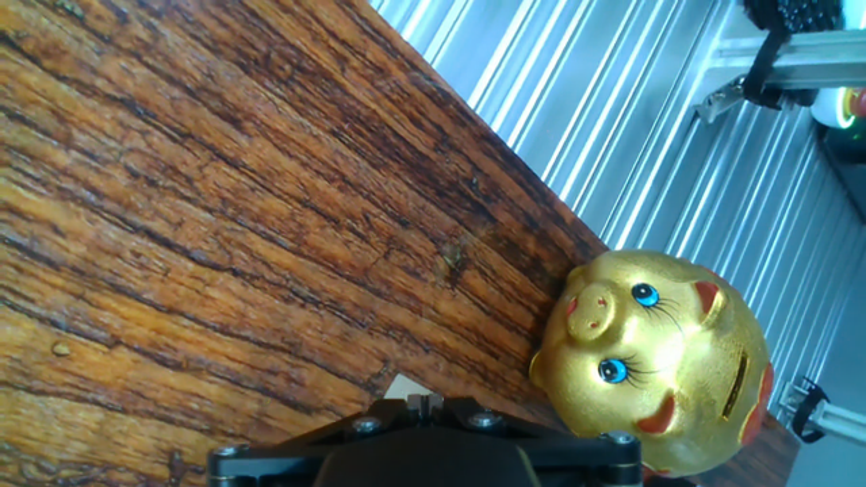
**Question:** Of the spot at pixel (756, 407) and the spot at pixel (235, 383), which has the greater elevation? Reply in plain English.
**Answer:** The spot at pixel (756, 407) is higher.

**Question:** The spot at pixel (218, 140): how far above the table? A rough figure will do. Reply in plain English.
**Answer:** Its height is 0 millimeters.

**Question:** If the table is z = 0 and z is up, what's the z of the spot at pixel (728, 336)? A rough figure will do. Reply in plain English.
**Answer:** Its height is 113 millimeters.

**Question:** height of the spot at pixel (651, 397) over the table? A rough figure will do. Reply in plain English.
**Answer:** It's 96 millimeters up.

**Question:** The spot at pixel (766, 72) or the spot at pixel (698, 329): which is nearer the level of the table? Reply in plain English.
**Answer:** It's the spot at pixel (766, 72).

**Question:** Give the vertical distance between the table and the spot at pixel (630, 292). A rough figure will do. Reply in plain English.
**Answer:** It's 71 millimeters up.

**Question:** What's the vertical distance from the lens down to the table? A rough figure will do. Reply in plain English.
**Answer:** The camera is at 257 millimeters.

